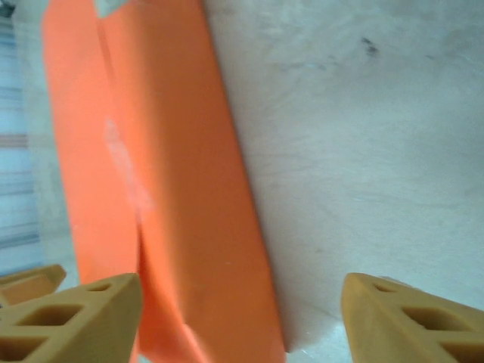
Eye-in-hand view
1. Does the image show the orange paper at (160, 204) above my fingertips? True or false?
true
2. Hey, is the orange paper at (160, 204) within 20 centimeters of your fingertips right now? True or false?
true
